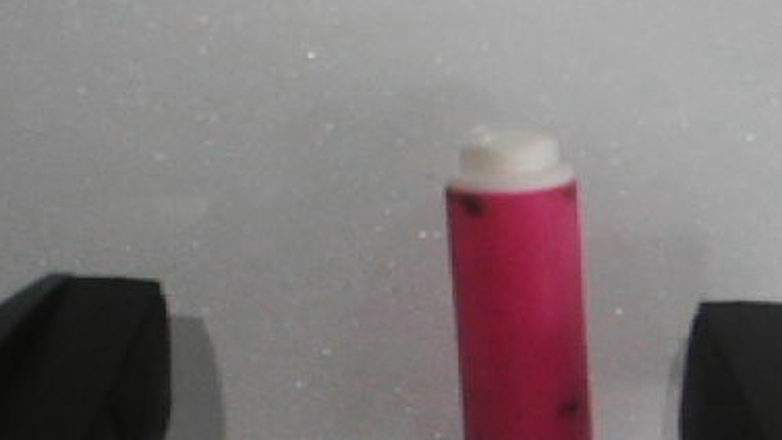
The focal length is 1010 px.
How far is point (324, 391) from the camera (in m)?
0.13
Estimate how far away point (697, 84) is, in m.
0.13
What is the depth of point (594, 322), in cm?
13.4
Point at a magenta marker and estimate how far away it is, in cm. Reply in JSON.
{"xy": [513, 214], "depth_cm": 11.9}
